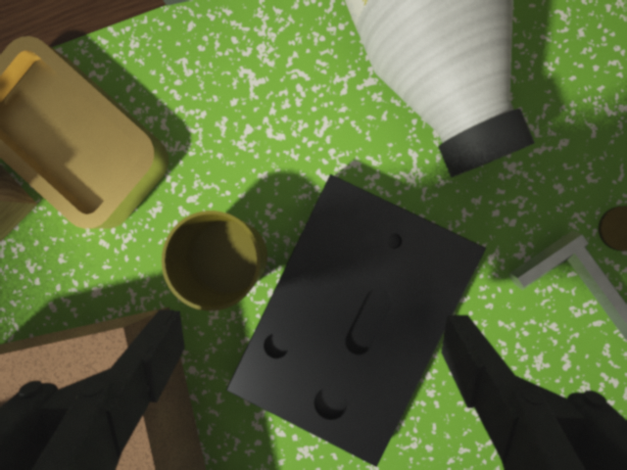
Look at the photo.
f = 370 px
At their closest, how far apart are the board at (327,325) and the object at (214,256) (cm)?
0.8
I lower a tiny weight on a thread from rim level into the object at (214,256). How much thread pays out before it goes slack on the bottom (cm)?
2.3
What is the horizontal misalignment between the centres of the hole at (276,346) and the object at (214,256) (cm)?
4.3
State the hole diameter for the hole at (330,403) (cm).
1.4
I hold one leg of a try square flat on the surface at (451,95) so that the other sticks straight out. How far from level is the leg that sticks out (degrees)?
48
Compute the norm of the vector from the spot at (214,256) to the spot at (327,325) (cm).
5.8
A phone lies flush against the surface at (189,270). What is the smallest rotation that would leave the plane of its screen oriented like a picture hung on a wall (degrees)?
6
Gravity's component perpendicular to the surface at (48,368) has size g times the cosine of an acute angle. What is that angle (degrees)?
0
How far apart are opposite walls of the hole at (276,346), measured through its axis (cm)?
1.1
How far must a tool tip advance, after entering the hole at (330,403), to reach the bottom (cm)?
0.4
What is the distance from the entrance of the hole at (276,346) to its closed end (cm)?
0.4
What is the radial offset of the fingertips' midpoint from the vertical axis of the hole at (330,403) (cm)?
3.7
